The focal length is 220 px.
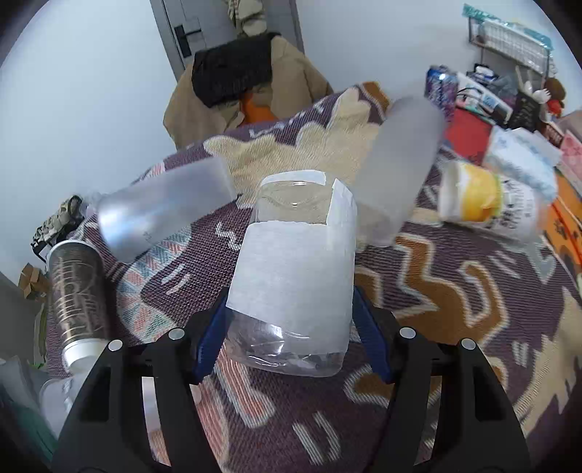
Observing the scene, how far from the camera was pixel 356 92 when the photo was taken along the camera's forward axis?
307 mm

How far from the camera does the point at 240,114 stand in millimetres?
681

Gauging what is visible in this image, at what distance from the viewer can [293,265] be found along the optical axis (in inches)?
3.75

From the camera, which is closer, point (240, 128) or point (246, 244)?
point (246, 244)

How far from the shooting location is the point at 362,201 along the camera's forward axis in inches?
6.21

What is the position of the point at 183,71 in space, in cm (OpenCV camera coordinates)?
(-65.7, -98.4, 98.0)

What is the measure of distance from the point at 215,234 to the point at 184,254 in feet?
0.134

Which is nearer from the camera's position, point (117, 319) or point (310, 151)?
point (117, 319)

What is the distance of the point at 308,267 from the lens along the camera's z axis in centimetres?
9.5

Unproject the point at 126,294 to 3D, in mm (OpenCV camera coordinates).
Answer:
(-186, 69, 196)

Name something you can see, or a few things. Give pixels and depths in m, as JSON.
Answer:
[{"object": "blanket", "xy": [454, 327], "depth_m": 0.132}, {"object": "cup", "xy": [291, 276], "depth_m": 0.093}]

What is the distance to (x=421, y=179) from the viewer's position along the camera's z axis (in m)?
0.191

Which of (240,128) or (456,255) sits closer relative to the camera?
(456,255)

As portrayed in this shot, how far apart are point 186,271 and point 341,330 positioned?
173 millimetres

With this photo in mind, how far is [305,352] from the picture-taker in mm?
84

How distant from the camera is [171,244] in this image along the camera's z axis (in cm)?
23.0

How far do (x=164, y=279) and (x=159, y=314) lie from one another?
39 mm

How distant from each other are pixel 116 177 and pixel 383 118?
1.644m
